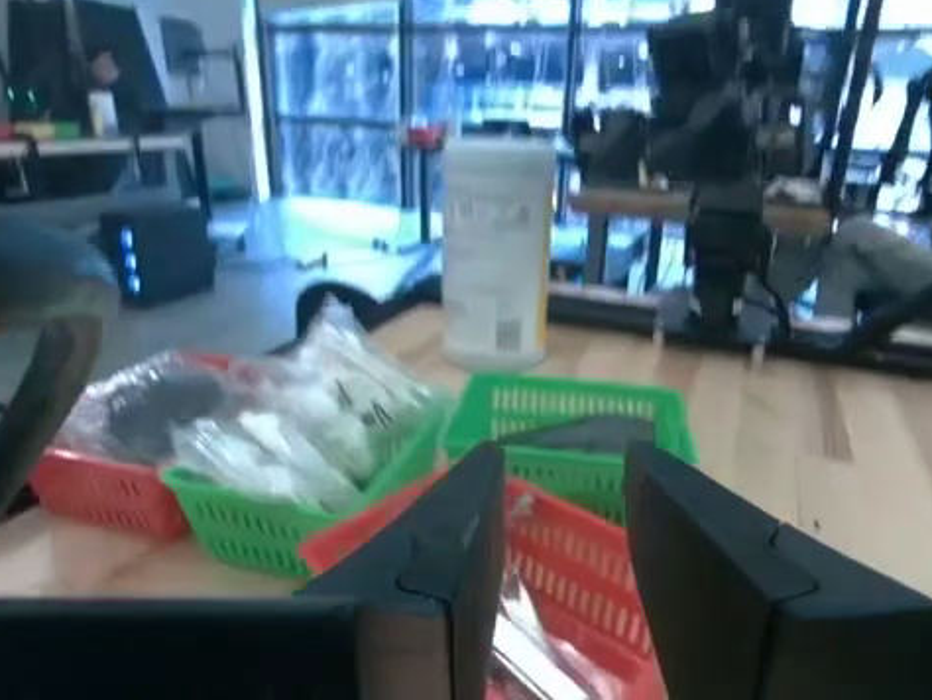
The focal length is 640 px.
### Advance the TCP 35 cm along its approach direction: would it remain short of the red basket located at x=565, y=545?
no

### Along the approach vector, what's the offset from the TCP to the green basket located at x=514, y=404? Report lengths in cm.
33.9

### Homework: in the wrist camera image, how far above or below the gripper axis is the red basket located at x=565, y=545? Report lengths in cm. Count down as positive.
+14.5

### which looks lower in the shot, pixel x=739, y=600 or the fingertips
pixel x=739, y=600

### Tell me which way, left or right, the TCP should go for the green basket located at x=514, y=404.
left

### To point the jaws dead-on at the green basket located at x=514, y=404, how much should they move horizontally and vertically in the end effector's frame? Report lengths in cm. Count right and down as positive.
[-1.2, +14.4]

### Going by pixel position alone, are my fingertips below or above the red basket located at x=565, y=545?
above

